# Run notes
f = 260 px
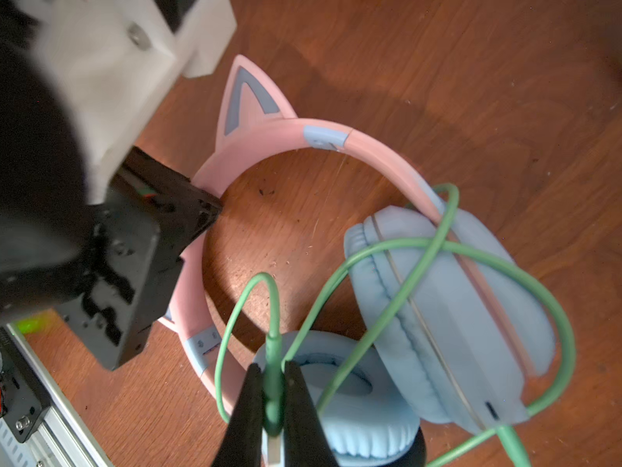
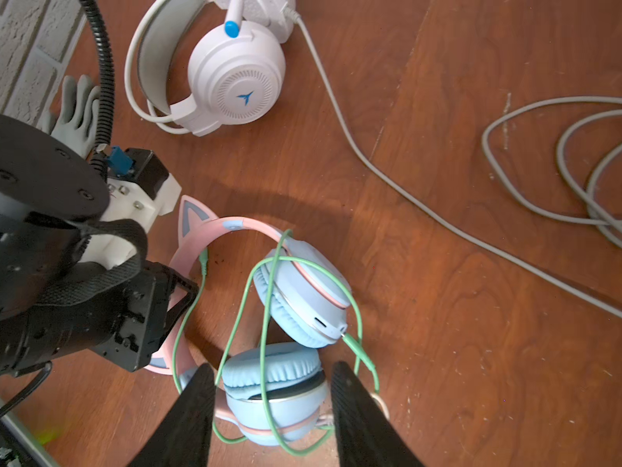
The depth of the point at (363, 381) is 25.4 centimetres.
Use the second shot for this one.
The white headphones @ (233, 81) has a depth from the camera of 23.4 centimetres.
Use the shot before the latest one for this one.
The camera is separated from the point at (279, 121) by 13.8 centimetres.
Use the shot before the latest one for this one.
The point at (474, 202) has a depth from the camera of 16.2 centimetres.
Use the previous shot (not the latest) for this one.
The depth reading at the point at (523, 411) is 10.4 centimetres.
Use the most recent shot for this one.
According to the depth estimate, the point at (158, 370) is 25.0 centimetres from the camera.
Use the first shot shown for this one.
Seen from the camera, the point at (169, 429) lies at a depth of 22.2 centimetres.
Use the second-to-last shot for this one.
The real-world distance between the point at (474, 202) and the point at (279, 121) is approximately 11.7 centimetres.
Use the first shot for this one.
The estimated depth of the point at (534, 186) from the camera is 15.7 centimetres.
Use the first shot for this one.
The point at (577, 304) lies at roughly 15.9 centimetres from the camera.
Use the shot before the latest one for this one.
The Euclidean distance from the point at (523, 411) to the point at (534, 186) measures 10.6 centimetres.
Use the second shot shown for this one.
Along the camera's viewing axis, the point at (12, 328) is 11.0 centimetres out.
